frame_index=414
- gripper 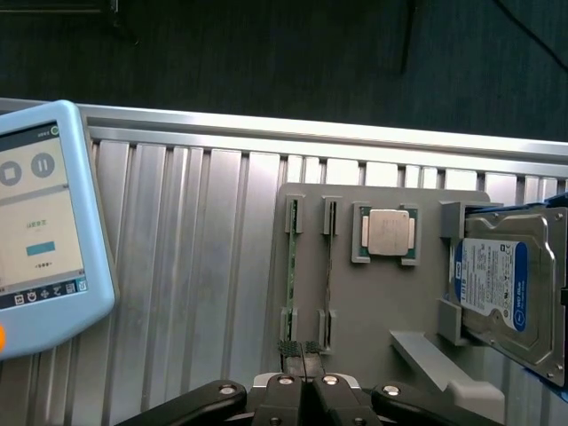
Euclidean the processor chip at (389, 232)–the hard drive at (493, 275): 9 centimetres
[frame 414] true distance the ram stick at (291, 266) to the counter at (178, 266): 12 centimetres
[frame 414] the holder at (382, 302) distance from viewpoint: 34 centimetres
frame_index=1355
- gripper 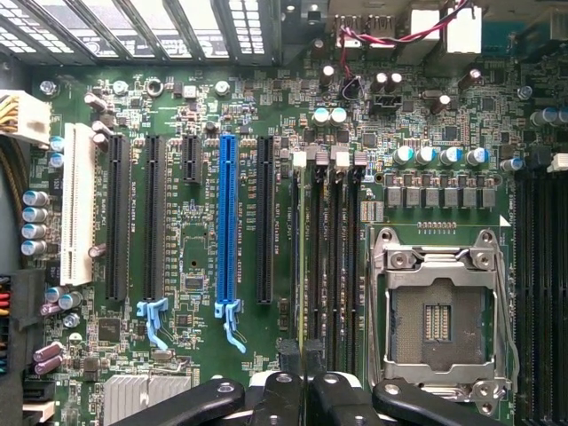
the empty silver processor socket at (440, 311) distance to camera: 19 centimetres
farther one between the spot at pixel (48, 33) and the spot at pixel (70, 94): The spot at pixel (70, 94)
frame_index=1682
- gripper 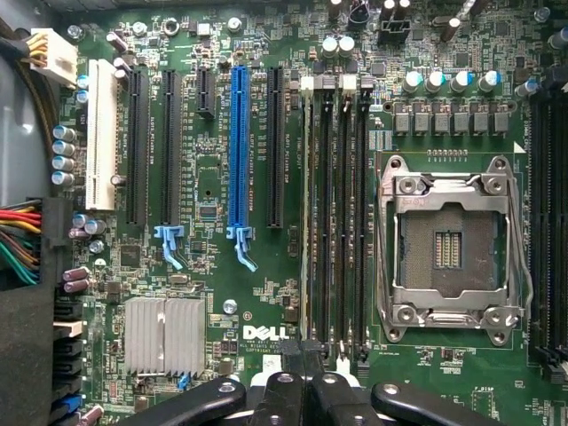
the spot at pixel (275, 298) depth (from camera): 20 centimetres
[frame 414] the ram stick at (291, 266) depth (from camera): 33 centimetres
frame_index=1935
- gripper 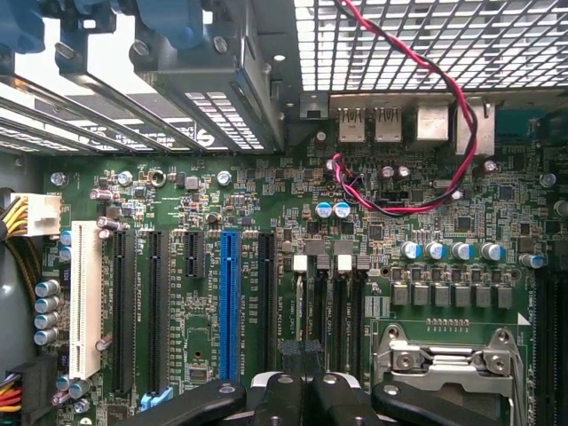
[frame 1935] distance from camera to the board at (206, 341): 20 centimetres
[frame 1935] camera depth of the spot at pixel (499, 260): 18 centimetres
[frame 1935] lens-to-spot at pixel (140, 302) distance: 20 centimetres
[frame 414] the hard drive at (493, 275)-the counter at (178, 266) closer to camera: The hard drive
